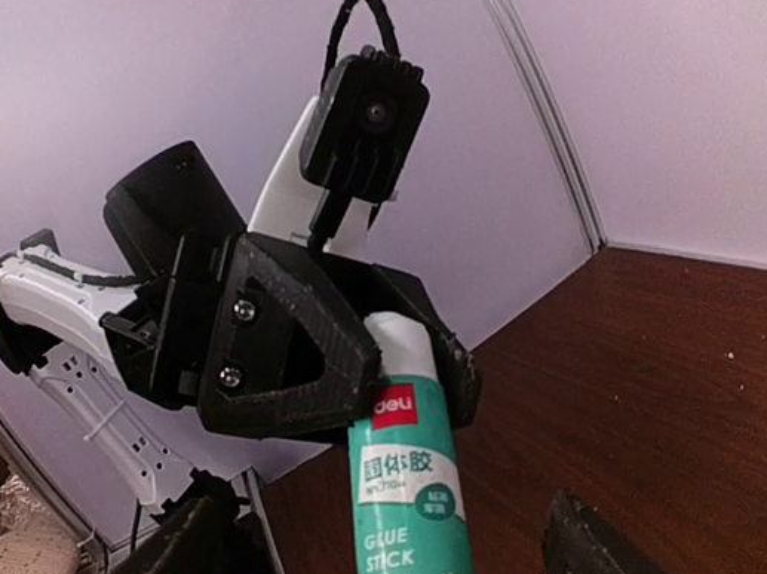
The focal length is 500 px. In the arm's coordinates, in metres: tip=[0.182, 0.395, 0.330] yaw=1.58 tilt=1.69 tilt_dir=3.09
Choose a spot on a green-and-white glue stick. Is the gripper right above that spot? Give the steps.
Green-and-white glue stick: pixel (413, 540)
Spot straight below the gripper: (383, 528)
Offset right in the picture ≈ 0.007 m
Offset up in the picture ≈ -0.009 m
Picture right, in the arm's axes = (cos(yaw), sin(yaw)) = (cos(1.58), sin(1.58)) = (-0.009, 1.000)
Picture up, in the arm's axes = (-sin(yaw), cos(yaw)) = (-1.000, -0.009)
Move = offset right × picture right + offset up × picture up = 0.007 × (-0.009, 1.000) + (-0.009) × (-1.000, -0.009) = (0.009, 0.007) m
New position = tip + move = (0.182, 0.395) + (0.009, 0.007) = (0.191, 0.402) m
Length of the move = √(0.009² + 0.007²) = 0.011 m
Lined up (within 0.02 m)? 0.011 < 0.02, so yes
